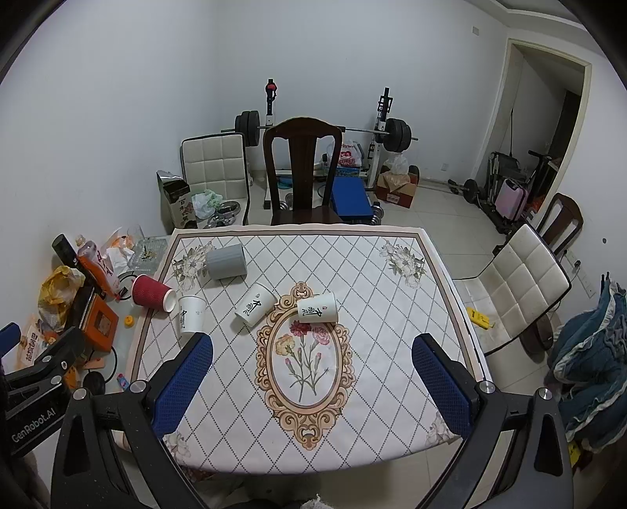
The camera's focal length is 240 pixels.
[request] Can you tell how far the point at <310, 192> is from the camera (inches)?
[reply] 53.4
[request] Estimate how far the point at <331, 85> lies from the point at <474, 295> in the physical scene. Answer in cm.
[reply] 203.9
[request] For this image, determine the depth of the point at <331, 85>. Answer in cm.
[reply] 175.5
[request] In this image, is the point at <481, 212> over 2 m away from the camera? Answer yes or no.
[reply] Yes.
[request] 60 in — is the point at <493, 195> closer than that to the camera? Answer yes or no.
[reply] No.
